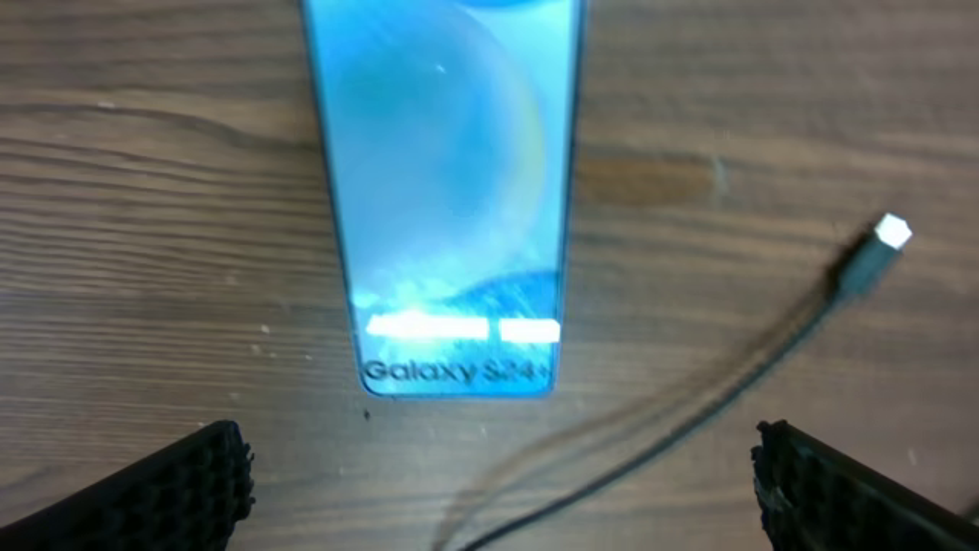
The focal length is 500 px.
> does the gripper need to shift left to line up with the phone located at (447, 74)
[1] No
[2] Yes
[2] Yes
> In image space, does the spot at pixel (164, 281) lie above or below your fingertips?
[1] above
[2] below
[1] above
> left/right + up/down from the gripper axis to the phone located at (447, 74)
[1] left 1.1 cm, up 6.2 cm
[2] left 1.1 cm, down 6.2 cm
[1] left 1.1 cm, up 6.2 cm
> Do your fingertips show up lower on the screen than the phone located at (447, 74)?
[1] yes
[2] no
[1] yes
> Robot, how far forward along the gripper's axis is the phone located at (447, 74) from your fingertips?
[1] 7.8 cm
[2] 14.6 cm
[1] 7.8 cm
